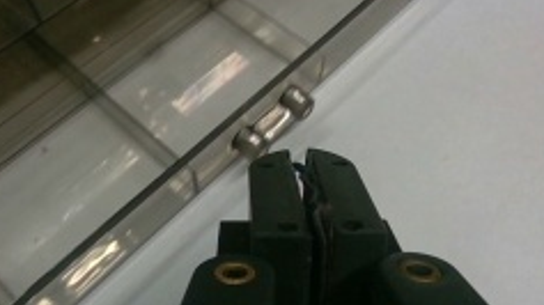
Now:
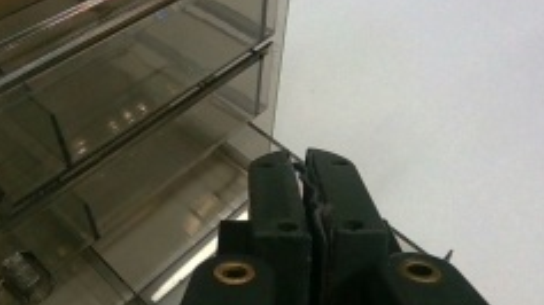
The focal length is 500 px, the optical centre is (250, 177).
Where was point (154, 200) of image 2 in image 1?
out of view
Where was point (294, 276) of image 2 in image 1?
on the gripper
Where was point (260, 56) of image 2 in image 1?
out of view
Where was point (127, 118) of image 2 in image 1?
out of view
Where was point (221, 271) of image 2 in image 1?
on the gripper
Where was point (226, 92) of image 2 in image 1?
out of view
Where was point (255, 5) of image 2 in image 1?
out of view
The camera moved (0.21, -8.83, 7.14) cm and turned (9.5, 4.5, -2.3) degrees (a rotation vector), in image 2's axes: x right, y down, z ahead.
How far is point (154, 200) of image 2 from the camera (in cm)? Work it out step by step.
Same point in image 1: out of view, so can't triangulate
Depth by eye ~ 20.0 cm
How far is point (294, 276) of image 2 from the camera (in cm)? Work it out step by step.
Same point in image 1: it moves with the camera, so can't triangulate
Depth by eye ~ 7.9 cm
